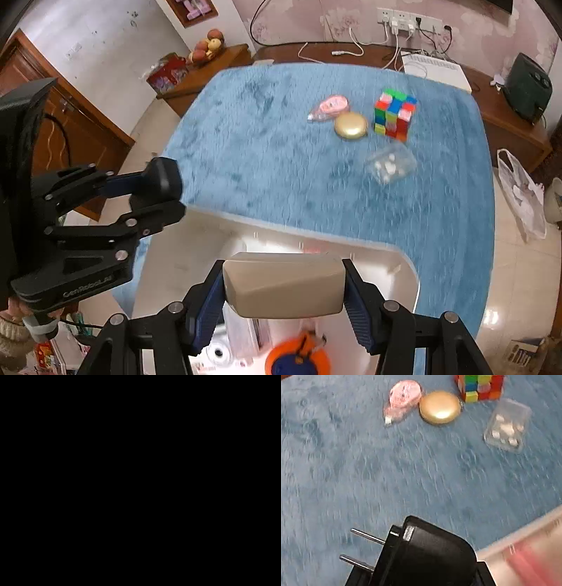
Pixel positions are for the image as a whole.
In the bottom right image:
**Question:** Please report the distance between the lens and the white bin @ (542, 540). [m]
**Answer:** It's about 0.277 m away.

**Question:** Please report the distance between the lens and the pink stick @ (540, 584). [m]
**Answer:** It's about 0.244 m away.

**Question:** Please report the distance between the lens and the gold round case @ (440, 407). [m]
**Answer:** It's about 0.337 m away.

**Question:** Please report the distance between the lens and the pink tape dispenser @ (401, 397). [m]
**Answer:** It's about 0.346 m away.

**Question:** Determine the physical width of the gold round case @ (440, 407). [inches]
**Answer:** Best guess: 2.2 in.

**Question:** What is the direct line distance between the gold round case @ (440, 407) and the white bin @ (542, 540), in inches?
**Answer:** ~8.1 in

